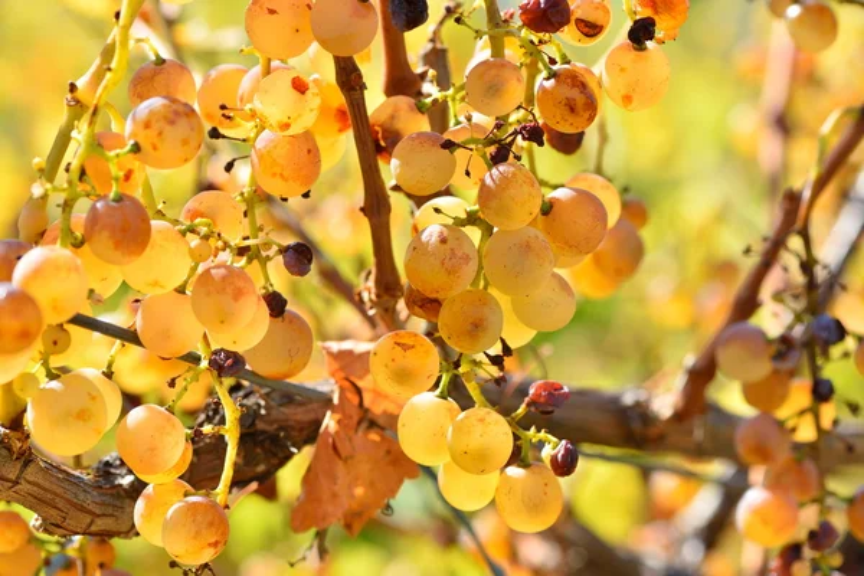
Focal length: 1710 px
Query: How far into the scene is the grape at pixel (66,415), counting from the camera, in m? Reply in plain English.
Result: The camera is 0.313 m from the grape at pixel (66,415).
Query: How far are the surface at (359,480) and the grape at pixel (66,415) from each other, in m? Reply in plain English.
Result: It's about 0.115 m.
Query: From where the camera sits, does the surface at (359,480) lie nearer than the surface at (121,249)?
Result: no
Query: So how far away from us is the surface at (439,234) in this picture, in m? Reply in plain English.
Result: Depth: 0.330 m.
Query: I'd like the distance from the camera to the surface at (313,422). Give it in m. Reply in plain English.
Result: I'd say 0.428 m.
